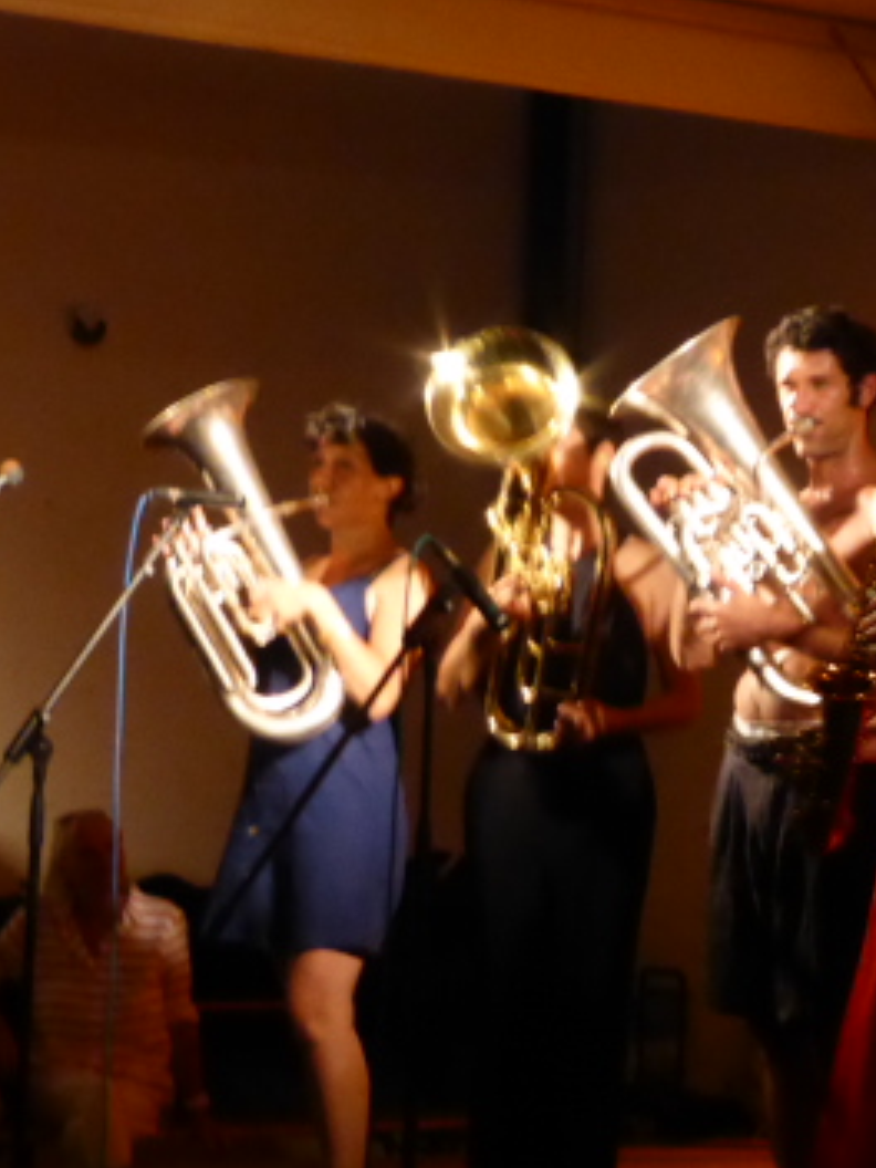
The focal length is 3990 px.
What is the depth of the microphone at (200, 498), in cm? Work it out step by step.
Opposite edges: (157, 495), (243, 503)
Actual span across the view: about 15.9 cm
Apparent span = sqrt((243 - 157)^2 + (503 - 495)^2) = 86 px
Depth = focal length * actual span / apparent span = 3990 * 15.9 / 86 = 737.7 cm
